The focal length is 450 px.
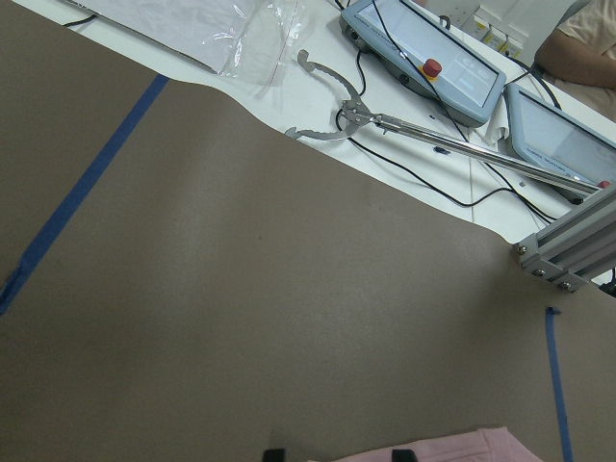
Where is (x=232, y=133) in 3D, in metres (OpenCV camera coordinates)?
(-0.064, -0.084, 0.375)

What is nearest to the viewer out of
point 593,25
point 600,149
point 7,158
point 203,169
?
point 7,158

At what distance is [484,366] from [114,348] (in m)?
0.27

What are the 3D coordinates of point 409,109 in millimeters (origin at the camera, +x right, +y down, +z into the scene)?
(160, -198, 711)

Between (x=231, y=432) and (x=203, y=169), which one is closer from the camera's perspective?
(x=231, y=432)

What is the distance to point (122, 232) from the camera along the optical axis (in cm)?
28.8

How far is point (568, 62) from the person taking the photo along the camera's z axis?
4.099 feet

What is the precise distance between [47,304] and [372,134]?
0.49 meters

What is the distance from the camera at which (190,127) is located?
359mm

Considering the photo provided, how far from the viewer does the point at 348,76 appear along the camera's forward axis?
68.9 cm

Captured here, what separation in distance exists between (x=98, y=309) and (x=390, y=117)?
477 mm

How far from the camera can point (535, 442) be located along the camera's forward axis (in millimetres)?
334

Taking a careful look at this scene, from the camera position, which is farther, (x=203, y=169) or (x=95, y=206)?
(x=203, y=169)

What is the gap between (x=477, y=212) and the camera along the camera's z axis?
64.4 cm

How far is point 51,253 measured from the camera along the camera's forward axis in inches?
10.32

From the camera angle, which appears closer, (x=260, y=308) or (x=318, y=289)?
(x=260, y=308)

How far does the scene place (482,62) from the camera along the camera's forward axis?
0.84 meters

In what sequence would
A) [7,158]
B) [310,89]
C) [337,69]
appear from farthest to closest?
[337,69] > [310,89] > [7,158]

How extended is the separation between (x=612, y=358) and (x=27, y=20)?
589 millimetres

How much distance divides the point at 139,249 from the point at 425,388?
8.65 inches

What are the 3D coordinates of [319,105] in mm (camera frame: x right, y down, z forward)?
(15, -177, 619)

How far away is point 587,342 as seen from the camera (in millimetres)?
421

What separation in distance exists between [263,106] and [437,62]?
12.91 inches
